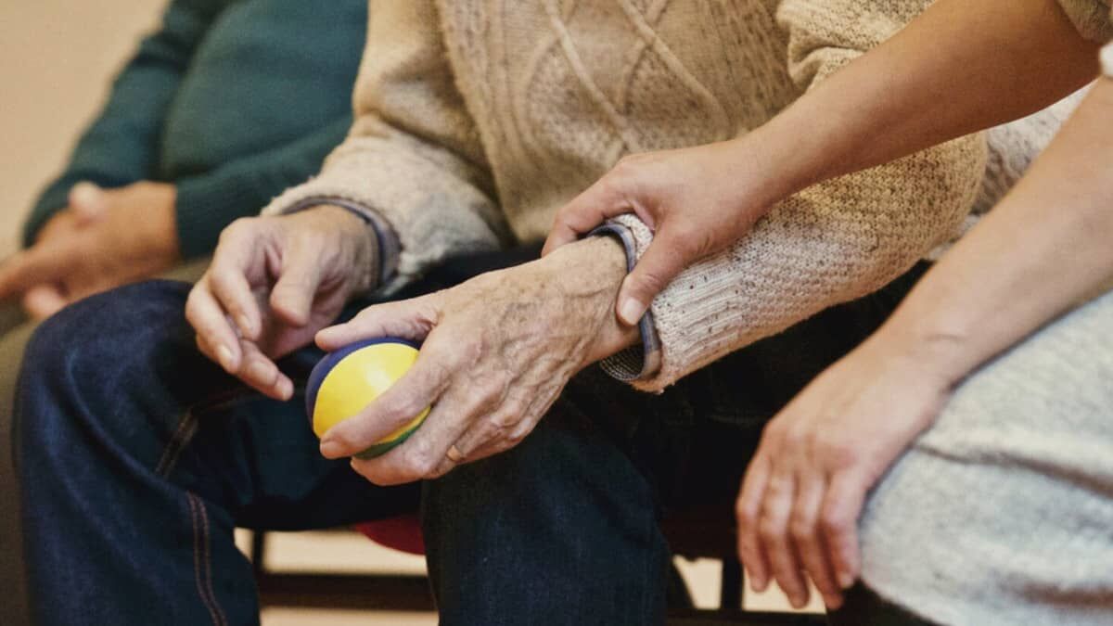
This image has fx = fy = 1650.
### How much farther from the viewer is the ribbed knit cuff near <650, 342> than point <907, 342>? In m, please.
0.146 m

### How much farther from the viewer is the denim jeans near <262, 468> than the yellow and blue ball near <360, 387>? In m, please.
0.190 m

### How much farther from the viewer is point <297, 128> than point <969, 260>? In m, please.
0.749 m

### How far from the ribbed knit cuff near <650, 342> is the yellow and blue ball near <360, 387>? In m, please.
0.164 m

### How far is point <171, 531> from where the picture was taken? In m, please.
0.942 m

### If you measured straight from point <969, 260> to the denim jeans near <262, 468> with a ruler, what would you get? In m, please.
0.459 m

